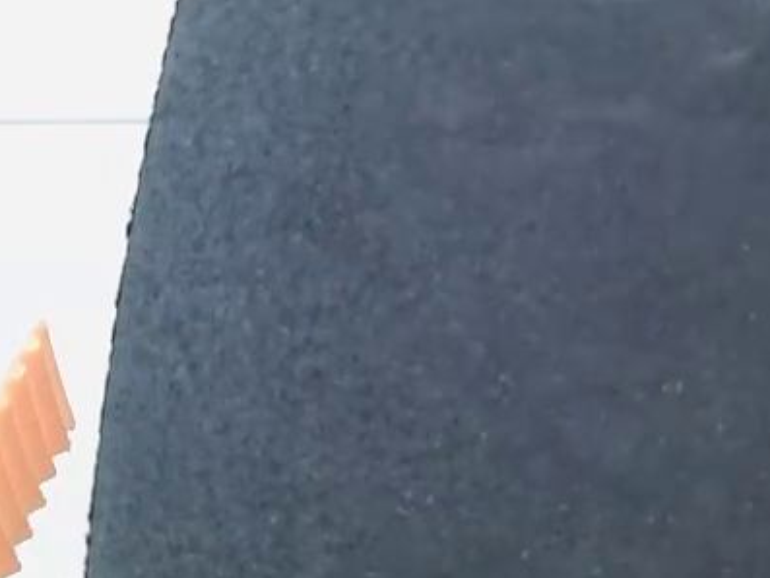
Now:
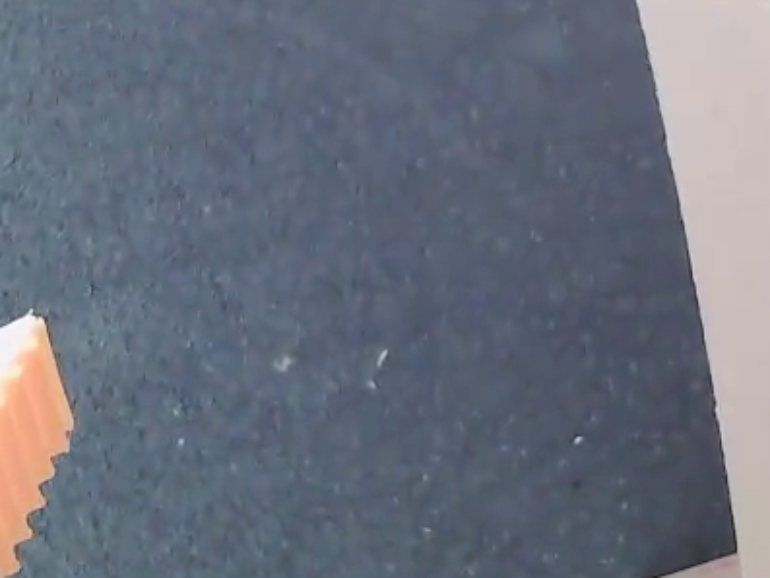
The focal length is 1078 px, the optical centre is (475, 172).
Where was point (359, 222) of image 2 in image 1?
out of view
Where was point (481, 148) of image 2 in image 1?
out of view
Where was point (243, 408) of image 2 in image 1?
out of view
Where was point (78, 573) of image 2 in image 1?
[724, 157]
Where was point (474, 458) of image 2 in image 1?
out of view
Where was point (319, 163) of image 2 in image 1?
out of view
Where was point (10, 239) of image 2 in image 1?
out of view
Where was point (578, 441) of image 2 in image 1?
out of view
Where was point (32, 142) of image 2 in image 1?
out of view
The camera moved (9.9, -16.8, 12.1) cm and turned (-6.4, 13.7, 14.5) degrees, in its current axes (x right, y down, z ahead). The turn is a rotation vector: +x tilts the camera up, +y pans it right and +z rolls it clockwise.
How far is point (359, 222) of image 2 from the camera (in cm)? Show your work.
In image 1: out of view, so can't triangulate
Depth by eye ≈ 29.0 cm
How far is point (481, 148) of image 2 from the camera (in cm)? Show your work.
In image 1: out of view, so can't triangulate
Depth by eye ≈ 29.7 cm
